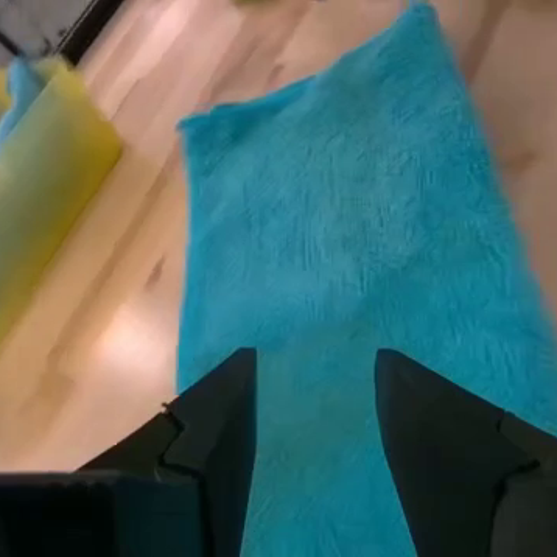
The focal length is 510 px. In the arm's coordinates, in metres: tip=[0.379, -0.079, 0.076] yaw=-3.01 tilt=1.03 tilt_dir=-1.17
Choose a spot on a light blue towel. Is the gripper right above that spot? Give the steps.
Light blue towel: at (357, 255)
Spot straight below the gripper: (393, 458)
Gap right in the image: about -0.002 m
Gap up in the image: about 0.082 m
Image right, in the arm's axes = (cos(yaw), sin(yaw)) = (cos(-3.01), sin(-3.01)) = (-0.991, -0.131)
Image up, in the arm's axes = (-sin(yaw), cos(yaw)) = (0.131, -0.991)
Move = gap right * image right + gap up * image up = -0.002 * (-0.991, -0.131) + 0.082 * (0.131, -0.991) = (0.013, -0.081) m
Goal = tip + move = (0.379, -0.079) + (0.013, -0.081) = (0.392, -0.160) m
Distance to move = sqrt(0.013^2 + (-0.081)^2) = 0.082 m
Lined up (within 0.02 m)? 0.082 >= 0.02, so no
